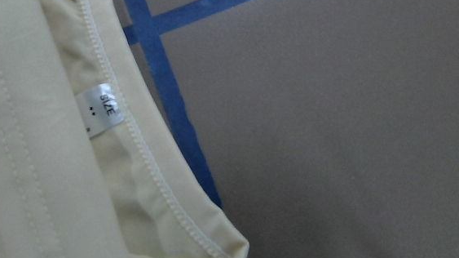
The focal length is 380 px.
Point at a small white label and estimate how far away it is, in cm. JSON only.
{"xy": [99, 109], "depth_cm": 17.1}
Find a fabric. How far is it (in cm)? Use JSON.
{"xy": [46, 206], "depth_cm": 14.5}
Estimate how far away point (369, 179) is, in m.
0.161
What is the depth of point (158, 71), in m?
0.178
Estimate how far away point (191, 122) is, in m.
0.172
